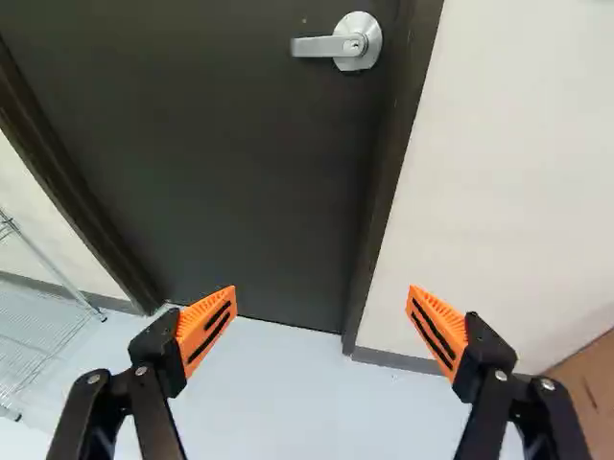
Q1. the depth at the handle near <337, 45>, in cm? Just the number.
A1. 35.2

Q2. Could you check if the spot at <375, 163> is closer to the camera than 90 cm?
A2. Yes

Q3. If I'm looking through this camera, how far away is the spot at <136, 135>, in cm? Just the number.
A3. 57.6

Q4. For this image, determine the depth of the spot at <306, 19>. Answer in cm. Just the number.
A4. 37.6

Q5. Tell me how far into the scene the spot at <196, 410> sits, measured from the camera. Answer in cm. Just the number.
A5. 83.1

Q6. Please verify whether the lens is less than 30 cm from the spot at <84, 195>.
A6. No

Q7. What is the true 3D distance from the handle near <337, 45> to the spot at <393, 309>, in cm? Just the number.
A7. 65.8

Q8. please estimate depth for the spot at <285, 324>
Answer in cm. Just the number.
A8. 107.5

